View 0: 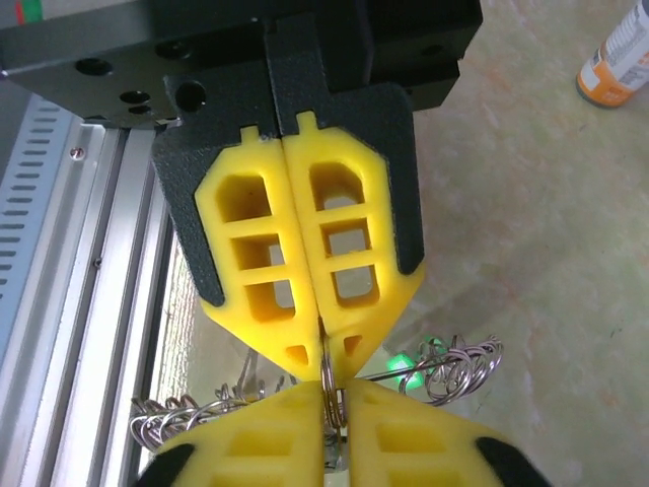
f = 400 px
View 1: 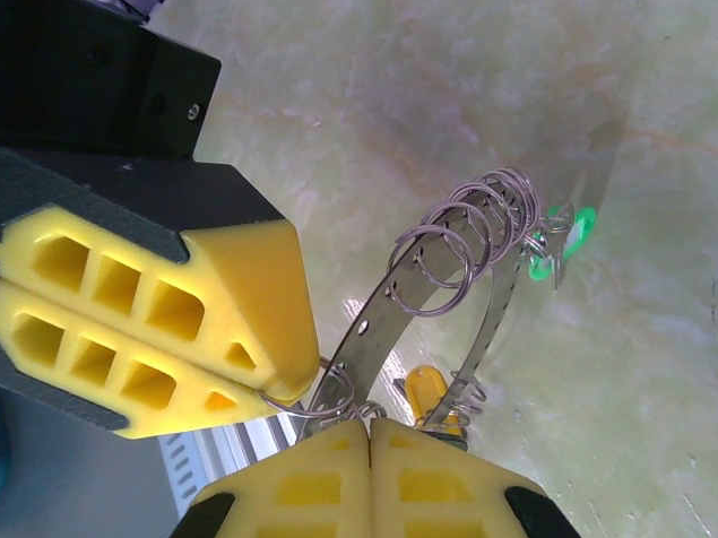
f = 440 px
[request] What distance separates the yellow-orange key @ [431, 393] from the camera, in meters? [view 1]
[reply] ~0.249m.
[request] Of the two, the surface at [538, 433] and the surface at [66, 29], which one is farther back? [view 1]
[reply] The surface at [538, 433].
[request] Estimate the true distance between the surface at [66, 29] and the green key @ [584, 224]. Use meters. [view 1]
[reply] ~0.225m.
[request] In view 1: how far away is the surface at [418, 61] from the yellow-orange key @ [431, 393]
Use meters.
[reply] ~0.218m.
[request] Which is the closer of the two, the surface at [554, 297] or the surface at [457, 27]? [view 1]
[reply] The surface at [554, 297].
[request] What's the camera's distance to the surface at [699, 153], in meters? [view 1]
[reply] ~0.207m.
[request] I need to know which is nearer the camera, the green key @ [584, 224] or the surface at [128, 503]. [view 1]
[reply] The green key @ [584, 224].
